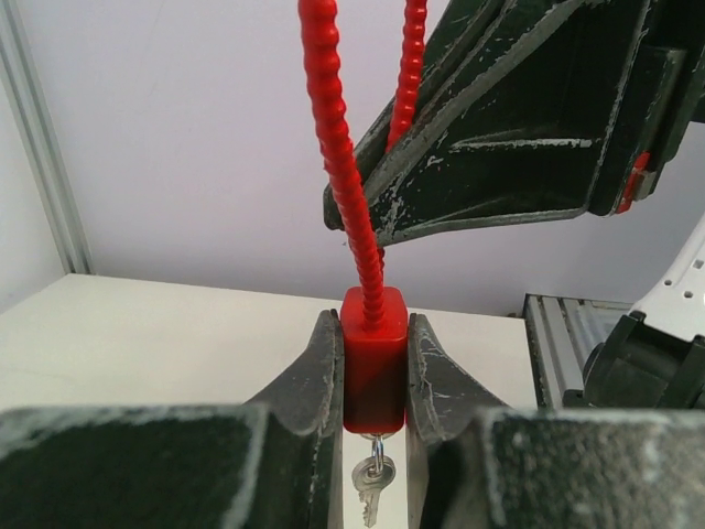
* **the spot at pixel column 451, row 214 depth (from camera):** 0.128 meters
* **real distance the spot at pixel column 295, row 127 to the spot at pixel column 451, row 214:** 0.559 meters
* **3D dist the spot at pixel column 402, row 168 to the spot at pixel column 131, row 223:** 0.748 meters
